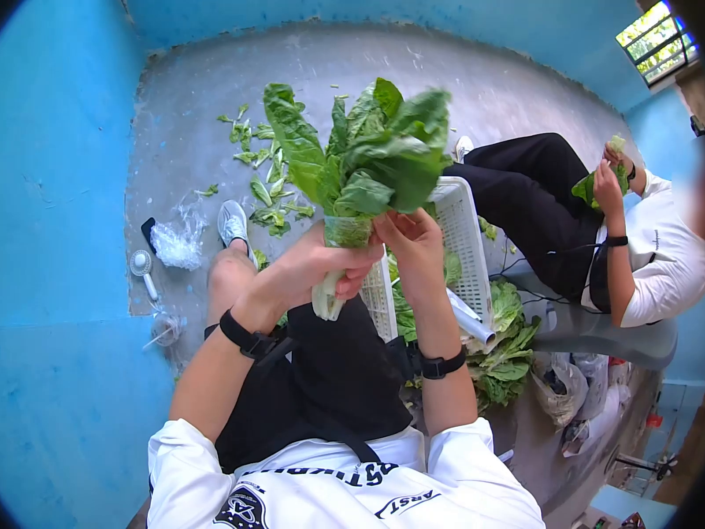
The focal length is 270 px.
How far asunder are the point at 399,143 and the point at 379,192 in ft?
0.140

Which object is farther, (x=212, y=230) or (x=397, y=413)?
(x=212, y=230)

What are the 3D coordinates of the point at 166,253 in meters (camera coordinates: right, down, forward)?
(-0.656, -0.039, 0.797)

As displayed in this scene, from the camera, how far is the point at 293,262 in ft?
0.868

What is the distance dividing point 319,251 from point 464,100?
1516 millimetres

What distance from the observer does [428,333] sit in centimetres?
32.6

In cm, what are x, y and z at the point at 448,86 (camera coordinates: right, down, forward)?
(56.6, -102.0, 124.2)

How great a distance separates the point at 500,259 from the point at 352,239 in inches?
45.77

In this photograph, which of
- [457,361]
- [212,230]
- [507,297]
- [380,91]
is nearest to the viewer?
[380,91]

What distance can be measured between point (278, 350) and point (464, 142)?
48.86 inches

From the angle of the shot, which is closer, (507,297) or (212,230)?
(507,297)

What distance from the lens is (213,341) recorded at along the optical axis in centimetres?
27.6

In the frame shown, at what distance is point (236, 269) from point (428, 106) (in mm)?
386

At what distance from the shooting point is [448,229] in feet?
3.191

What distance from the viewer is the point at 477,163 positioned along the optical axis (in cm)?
102.0

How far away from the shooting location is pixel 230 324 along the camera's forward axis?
0.924 ft

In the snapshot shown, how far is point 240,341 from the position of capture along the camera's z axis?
0.281m

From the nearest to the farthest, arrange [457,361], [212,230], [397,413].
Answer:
[457,361] → [397,413] → [212,230]

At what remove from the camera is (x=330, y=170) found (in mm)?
244

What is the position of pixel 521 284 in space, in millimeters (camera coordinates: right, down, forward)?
(635, 74, 873)

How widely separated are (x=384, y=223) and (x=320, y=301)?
4.26 inches

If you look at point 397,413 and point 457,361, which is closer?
point 457,361

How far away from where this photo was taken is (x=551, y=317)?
3.934 feet
